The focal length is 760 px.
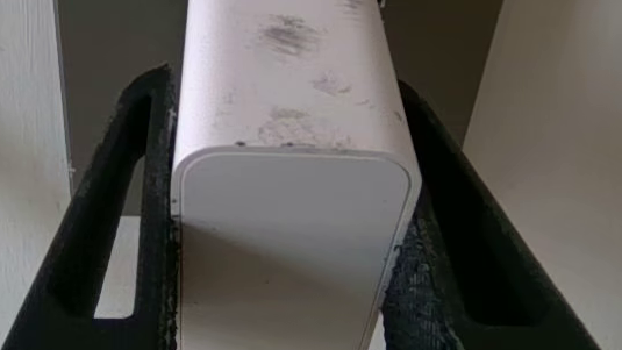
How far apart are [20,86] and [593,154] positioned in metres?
0.135

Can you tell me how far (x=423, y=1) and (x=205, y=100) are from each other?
0.068 m

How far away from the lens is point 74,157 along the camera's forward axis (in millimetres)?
160

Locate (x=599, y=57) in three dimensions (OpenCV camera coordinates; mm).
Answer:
(62, -26, 174)

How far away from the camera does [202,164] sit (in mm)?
92

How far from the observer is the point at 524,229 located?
20.3 cm

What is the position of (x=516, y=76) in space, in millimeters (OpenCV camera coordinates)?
(45, -22, 174)

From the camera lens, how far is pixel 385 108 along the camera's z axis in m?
0.100

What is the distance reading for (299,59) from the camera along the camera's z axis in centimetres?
10.4

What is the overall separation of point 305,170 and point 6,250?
11.9 centimetres

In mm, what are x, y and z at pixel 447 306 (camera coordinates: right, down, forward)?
(14, 14, 86)

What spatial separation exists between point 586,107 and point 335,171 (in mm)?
106

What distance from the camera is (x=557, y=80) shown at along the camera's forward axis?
0.176m

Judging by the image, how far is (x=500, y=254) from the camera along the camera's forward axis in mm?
95

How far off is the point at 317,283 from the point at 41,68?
83mm

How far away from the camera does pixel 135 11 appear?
14.1 centimetres

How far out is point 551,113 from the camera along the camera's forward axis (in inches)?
7.16
